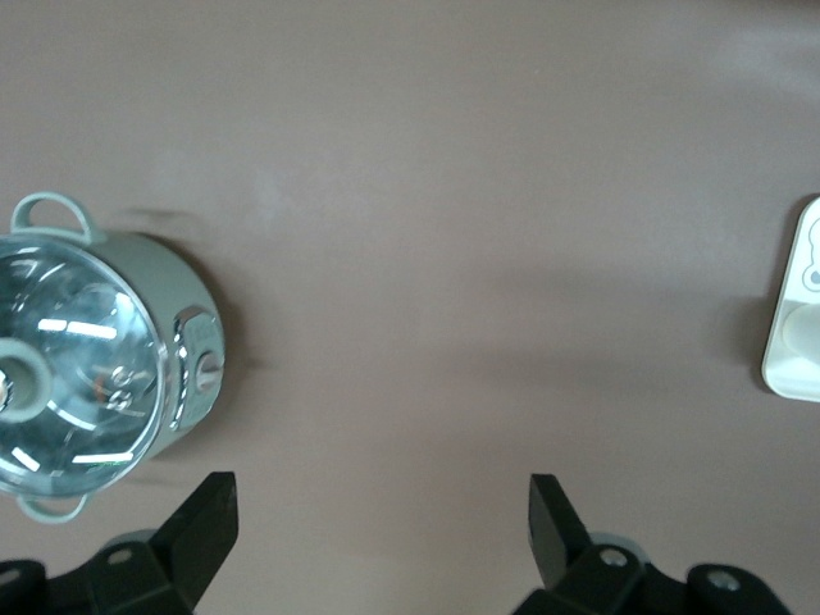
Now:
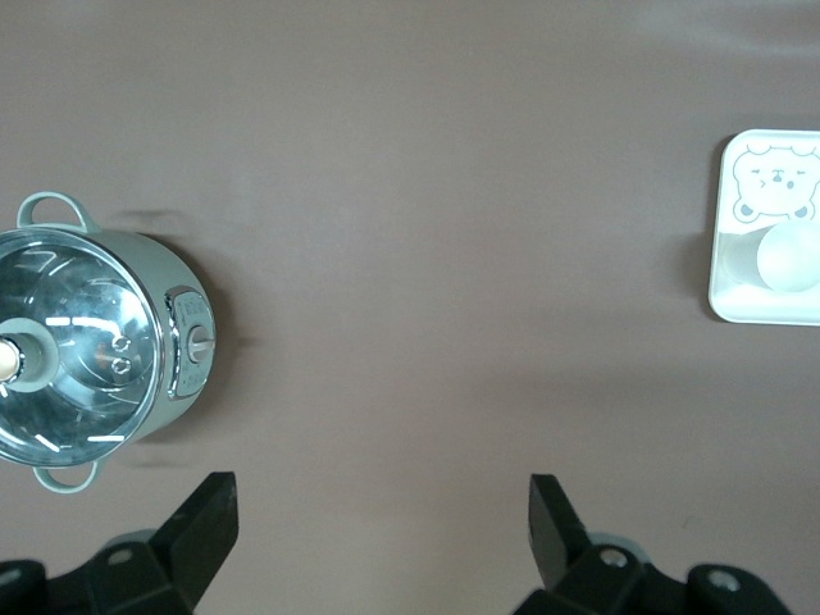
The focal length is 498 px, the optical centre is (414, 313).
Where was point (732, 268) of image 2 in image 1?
[792, 339]
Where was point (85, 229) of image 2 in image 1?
[87, 238]
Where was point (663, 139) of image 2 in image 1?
[737, 189]
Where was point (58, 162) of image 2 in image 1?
[61, 144]
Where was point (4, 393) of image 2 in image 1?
out of view
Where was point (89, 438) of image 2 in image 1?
[79, 464]
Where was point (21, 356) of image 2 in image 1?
[8, 385]
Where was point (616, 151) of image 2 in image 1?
[684, 198]
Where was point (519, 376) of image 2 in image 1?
[547, 427]
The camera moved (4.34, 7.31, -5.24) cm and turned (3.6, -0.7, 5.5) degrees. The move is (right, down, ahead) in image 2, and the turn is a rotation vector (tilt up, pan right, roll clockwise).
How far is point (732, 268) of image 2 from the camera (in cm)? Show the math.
Same point in image 1: (792, 339)
Lens distortion: small
With the camera's turn undone = (792, 339) rotated by (-3.6, 0.7, -5.5) degrees = (805, 334)
Disparity in x = 805 - 732 = 73 px
Pixels from centre = 805 - 414 = 391 px
Depth = (focal length × move right - pixels from centre × move ahead) / disparity = (498 × 4.34 - 391 × (-5.24)) / 73 = (2161.32 - (-2048.84)) / 73 = 4210.16 / 73 = 57.7 cm
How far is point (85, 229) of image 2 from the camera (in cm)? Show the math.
Same point in image 1: (87, 238)
Lens distortion: small
With the camera's turn undone = (87, 238) rotated by (-3.6, 0.7, -5.5) degrees = (93, 301)
Disparity in y = 301 - 229 = 72 px
Pixels from centre = 301 - 313 = -12 px
Depth = (focal length × move down - pixels from centre × move ahead) / disparity = (498 × 7.31 - (-12) × (-5.24)) / 72 = (3640.38 - 62.88) / 72 = 3577.5 / 72 = 49.7 cm
